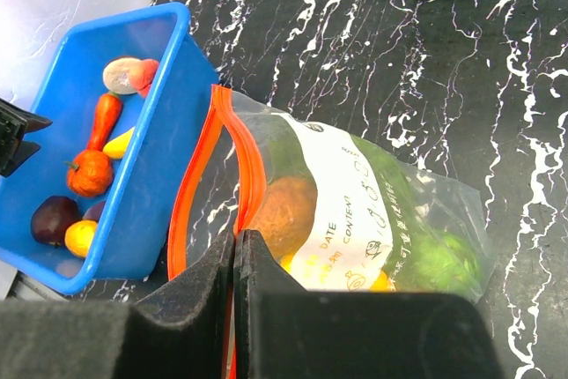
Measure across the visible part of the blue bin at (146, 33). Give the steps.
True size ≈ 38.6 cm
Edges: (48, 285), (175, 3)
Size in the image = √((175 − 48)² + (285 − 3)²) = 309 px
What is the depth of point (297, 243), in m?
0.17
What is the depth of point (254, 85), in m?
0.55
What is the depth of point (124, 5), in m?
0.77
